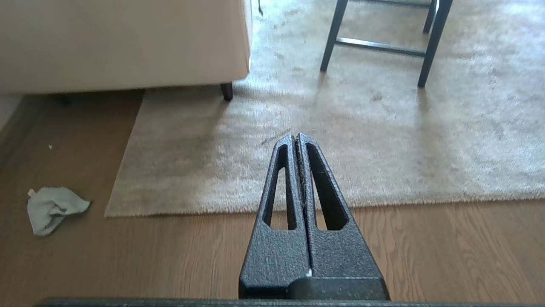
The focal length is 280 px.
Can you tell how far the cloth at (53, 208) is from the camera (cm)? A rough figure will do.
~77 cm
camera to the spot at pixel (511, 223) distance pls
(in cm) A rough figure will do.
~73 cm
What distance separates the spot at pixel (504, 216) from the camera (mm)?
~744 mm
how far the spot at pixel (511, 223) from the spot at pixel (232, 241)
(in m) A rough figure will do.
~0.76 m
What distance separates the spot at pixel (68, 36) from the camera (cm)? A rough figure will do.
~73 cm
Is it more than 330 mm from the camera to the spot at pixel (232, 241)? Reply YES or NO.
YES
